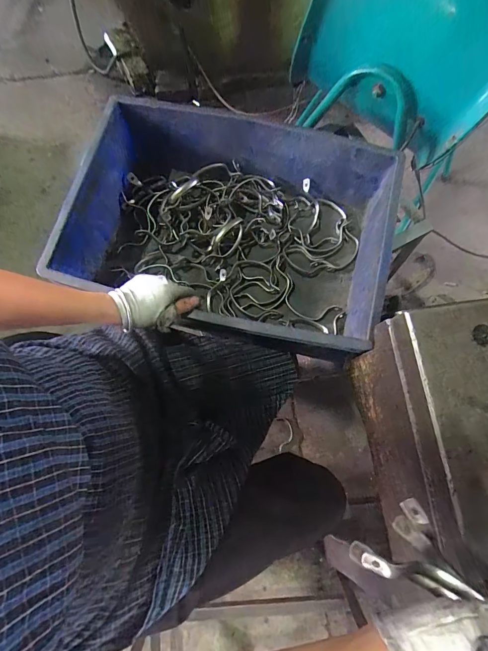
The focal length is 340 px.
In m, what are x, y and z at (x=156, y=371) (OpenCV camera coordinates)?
(-0.124, 0.065, 0.489)

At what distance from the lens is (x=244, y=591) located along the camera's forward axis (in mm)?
989

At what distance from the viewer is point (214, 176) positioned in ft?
2.213

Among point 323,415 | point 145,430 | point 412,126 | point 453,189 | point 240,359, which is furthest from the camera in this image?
point 453,189

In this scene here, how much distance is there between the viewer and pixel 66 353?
43.6 centimetres

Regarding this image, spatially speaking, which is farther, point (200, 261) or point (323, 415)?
point (323, 415)

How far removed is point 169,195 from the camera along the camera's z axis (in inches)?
26.09

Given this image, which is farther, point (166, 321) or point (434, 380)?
point (166, 321)

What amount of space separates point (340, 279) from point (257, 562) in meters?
0.490

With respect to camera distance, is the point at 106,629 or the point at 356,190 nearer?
the point at 106,629

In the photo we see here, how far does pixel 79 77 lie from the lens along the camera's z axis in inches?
47.66

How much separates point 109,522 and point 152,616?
0.134 m

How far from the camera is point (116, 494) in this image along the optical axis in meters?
0.353

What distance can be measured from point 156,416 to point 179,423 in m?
0.034

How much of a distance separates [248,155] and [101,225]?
0.306 metres

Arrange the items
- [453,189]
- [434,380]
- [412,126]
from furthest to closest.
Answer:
1. [453,189]
2. [412,126]
3. [434,380]

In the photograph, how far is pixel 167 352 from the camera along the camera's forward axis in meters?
0.512

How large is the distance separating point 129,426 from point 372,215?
53.4 cm

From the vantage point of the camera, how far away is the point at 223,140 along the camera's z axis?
625 millimetres

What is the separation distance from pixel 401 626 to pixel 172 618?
11.25 inches

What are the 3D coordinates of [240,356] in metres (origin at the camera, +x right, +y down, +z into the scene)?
(-0.005, 0.050, 0.557)

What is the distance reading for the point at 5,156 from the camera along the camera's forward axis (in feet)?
3.979

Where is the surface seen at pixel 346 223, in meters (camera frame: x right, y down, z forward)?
(0.204, -0.203, 0.686)
